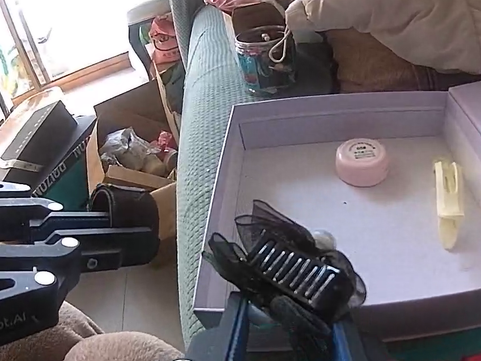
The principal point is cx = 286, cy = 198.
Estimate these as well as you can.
Identify the pink round jar and give its position relative to the camera as x, y, z in inches, using the axes x right, y down, z forward.
(2.7, -1.7, 11.8)
so where's the pale yellow hair clip relative to the camera? x, y, z please, in inches, axes x right, y down, z forward.
(5.0, -0.4, 9.7)
